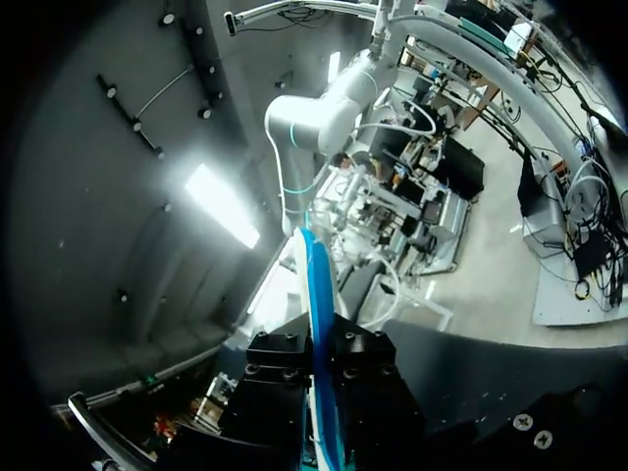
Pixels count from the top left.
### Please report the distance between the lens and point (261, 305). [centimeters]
472.5 centimeters.

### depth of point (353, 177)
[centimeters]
183.9 centimeters.

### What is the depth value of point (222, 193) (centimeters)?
219.7 centimeters.

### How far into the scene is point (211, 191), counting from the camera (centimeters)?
198.6 centimeters.

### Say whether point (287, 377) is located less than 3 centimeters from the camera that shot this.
No.

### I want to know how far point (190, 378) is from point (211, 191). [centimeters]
393.4 centimeters.

